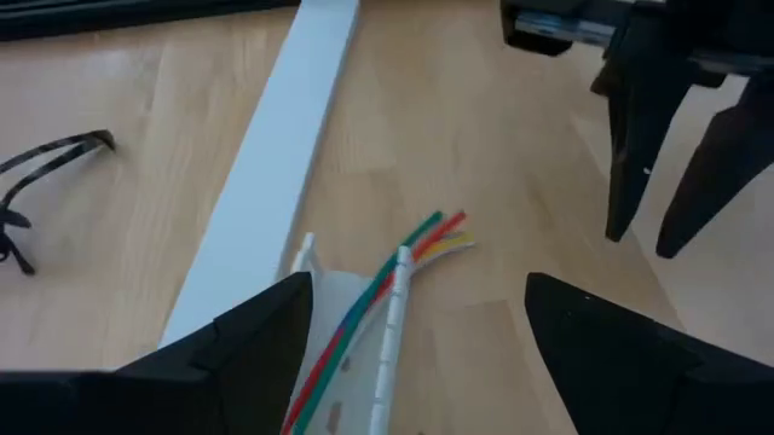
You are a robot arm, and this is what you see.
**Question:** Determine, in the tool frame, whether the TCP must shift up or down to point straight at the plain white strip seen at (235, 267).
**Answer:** down

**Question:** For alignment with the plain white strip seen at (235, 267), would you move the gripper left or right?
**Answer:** left

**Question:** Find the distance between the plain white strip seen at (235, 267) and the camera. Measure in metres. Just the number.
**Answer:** 0.222

